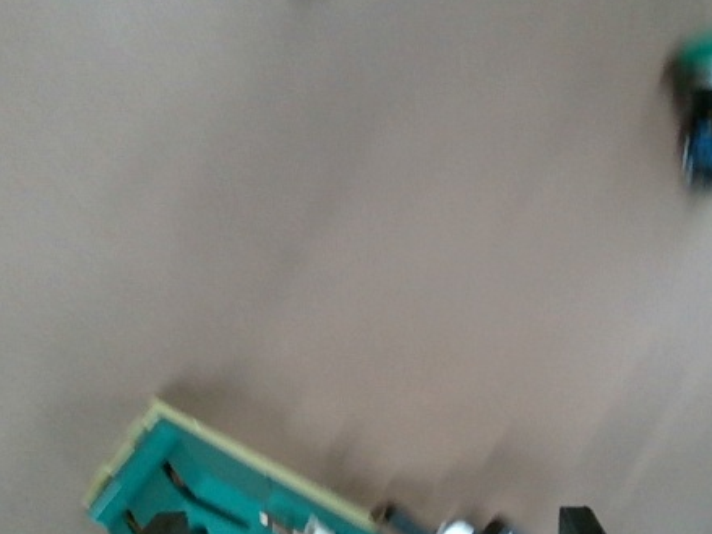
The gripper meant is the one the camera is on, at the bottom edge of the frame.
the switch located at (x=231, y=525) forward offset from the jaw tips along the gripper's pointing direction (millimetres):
59
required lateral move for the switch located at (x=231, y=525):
left
